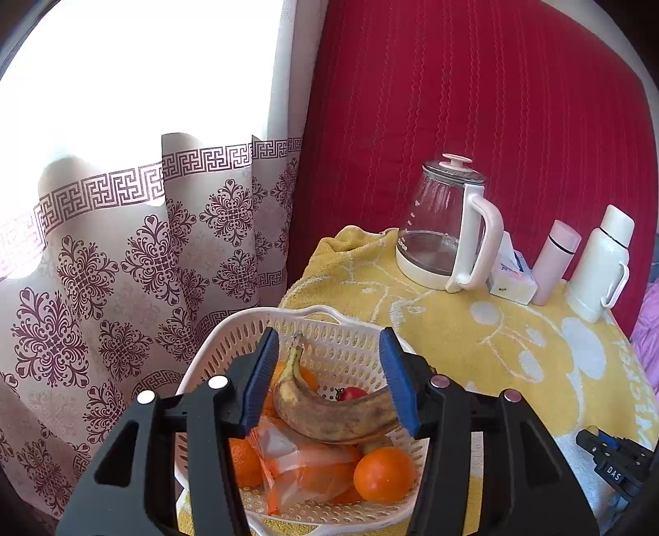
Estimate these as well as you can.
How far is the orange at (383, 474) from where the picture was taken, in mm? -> Around 105 mm.
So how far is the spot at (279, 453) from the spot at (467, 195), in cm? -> Around 35.5 cm.
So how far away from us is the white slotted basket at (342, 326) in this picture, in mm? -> Around 211 mm.
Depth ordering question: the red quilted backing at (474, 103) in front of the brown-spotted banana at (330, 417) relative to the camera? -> No.
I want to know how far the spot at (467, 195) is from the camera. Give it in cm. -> Around 29.8 cm.
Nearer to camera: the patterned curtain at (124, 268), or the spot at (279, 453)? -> The spot at (279, 453).
